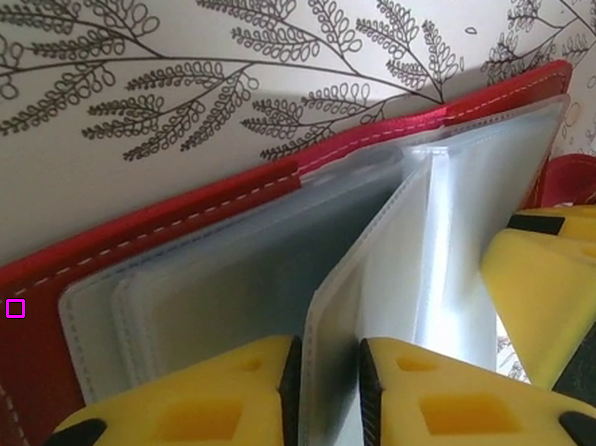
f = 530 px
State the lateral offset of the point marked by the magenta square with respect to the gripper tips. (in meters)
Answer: 0.045 to the left
